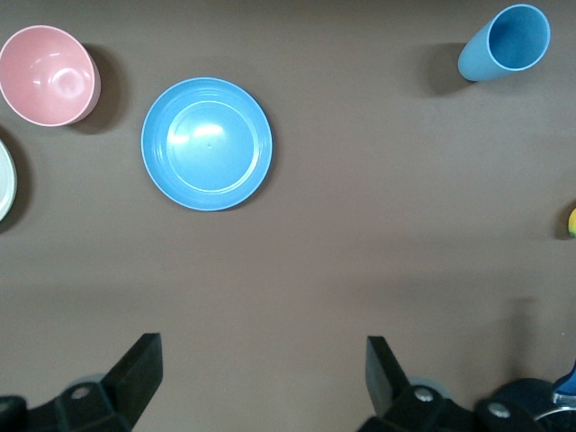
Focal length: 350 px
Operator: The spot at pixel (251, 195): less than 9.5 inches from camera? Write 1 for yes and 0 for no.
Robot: 0
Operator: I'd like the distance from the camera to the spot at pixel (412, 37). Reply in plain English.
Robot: Seen from the camera, the spot at pixel (412, 37) lies at a depth of 20.7 inches.
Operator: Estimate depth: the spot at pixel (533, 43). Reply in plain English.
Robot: From where the picture was taken, the spot at pixel (533, 43) is about 18.3 inches away.
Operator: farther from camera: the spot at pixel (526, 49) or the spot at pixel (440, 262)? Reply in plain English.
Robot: As for the spot at pixel (526, 49) and the spot at pixel (440, 262), the farther away is the spot at pixel (440, 262).
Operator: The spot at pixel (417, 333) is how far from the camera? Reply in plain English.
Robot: The spot at pixel (417, 333) has a depth from the camera of 23.2 inches.
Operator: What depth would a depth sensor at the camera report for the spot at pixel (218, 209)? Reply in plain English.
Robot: Measured from the camera, the spot at pixel (218, 209) is 21.3 inches away.
